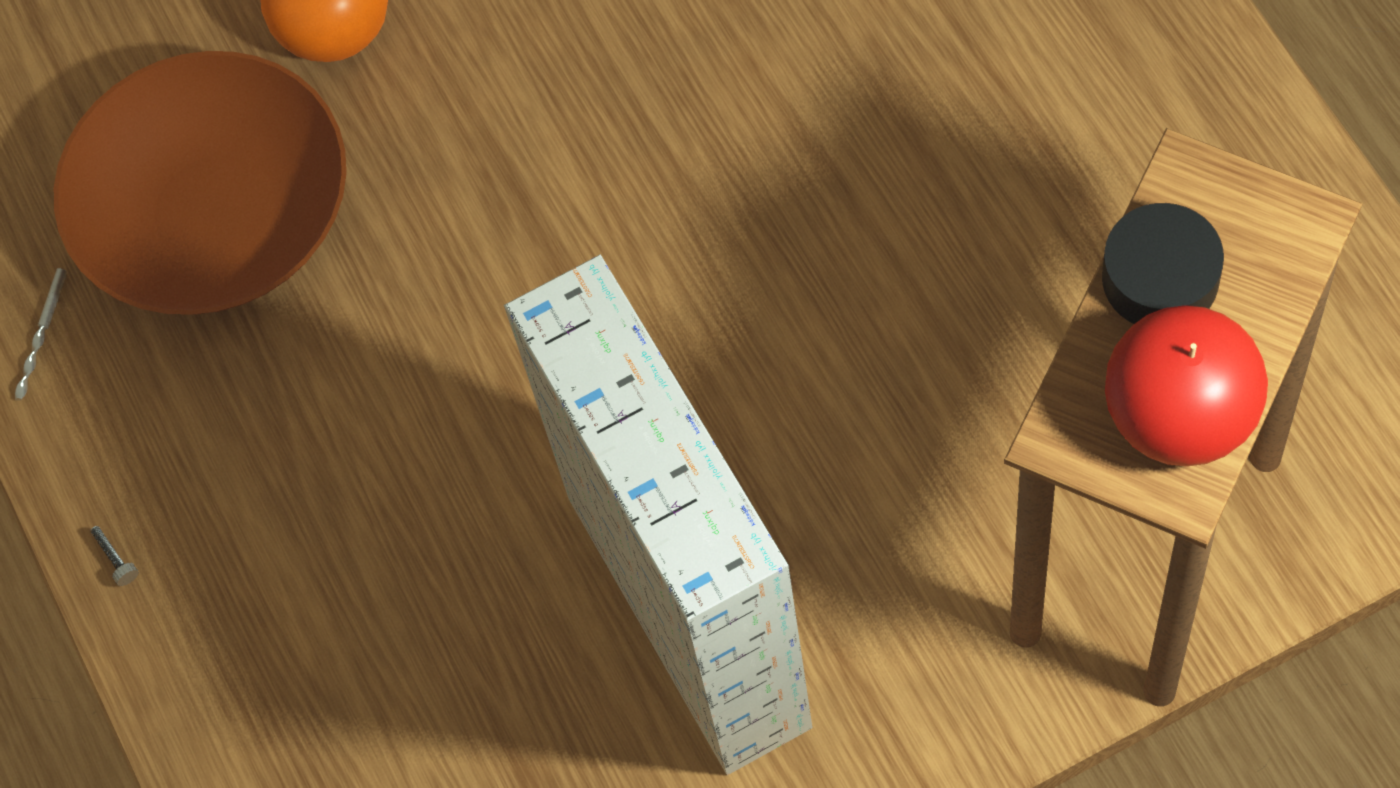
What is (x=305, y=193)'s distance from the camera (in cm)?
174.2

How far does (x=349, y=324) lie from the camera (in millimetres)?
1715

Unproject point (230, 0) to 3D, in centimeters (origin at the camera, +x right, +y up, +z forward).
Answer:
(-30.0, 25.1, 181.4)

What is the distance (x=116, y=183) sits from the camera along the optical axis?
1752 millimetres

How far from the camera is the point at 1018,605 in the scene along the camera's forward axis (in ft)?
5.057

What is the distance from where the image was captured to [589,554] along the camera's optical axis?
1644 mm

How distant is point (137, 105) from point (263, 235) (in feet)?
0.378

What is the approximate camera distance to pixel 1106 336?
1.353 m

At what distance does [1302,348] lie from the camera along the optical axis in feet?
4.835

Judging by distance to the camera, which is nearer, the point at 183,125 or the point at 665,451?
the point at 665,451

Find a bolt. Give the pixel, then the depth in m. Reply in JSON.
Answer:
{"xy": [122, 569], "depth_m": 1.648}

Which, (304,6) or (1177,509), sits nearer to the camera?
(1177,509)

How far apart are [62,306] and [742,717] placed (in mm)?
521

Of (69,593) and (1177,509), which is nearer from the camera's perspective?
(1177,509)

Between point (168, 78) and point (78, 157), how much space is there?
0.244ft

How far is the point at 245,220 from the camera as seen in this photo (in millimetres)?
1745

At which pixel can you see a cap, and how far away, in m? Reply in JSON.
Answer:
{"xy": [1161, 261], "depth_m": 1.339}

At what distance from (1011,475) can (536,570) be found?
28.0cm

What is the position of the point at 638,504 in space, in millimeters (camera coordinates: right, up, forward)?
(-30, -53, 1366)
